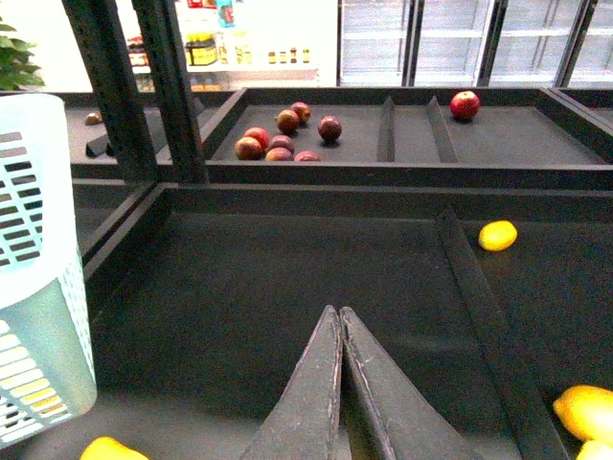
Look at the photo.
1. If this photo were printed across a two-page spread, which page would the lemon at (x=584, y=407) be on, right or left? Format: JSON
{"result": "right"}
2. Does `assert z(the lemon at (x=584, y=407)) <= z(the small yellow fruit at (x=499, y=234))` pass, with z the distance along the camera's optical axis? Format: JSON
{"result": "yes"}
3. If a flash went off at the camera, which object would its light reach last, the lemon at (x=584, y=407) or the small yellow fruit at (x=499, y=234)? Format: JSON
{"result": "the small yellow fruit"}
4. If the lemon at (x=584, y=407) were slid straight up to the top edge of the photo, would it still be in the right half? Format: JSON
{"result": "yes"}
